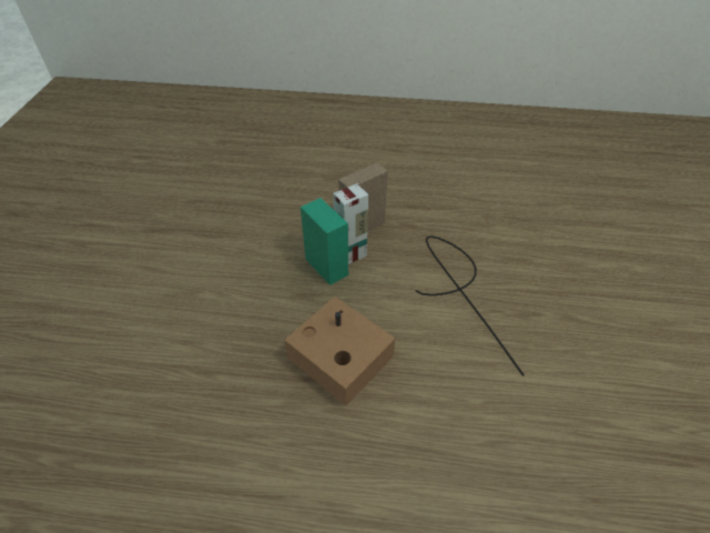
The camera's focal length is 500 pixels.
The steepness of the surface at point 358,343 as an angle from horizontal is 0°.
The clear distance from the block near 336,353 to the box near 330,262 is 2 inches.
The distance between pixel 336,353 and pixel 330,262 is 6 inches.
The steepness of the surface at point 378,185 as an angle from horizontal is 90°.
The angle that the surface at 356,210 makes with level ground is 90°.
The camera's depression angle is 48°.
